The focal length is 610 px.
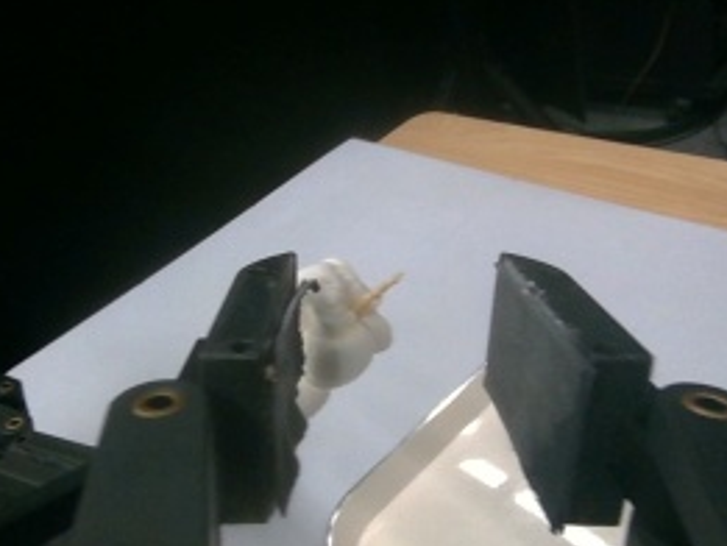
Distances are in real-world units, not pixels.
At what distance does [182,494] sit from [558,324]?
0.172 feet

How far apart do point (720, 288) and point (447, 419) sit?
0.536ft

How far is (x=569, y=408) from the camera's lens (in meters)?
0.078

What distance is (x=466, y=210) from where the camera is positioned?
450 mm

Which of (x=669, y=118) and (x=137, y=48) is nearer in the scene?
(x=137, y=48)

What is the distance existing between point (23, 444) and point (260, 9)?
3.722ft

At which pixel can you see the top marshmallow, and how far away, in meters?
[346,330], 0.130 meters

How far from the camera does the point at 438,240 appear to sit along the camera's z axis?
1.415 ft

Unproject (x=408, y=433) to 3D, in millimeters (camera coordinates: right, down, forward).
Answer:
(23, 83, 314)

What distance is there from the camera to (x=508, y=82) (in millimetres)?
1519

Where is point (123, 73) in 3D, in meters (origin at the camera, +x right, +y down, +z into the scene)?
(-0.401, -0.333, 0.991)

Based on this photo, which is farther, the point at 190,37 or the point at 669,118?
the point at 669,118

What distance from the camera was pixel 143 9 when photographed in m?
0.995

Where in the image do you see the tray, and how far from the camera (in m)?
(402, 497), 0.284 m

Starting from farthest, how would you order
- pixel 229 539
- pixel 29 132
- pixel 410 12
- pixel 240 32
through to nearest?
pixel 410 12 > pixel 240 32 > pixel 29 132 > pixel 229 539

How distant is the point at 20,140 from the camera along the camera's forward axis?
0.899 meters

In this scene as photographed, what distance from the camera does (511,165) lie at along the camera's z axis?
515mm

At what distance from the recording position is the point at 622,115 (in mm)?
1575

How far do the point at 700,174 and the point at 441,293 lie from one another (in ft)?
0.685
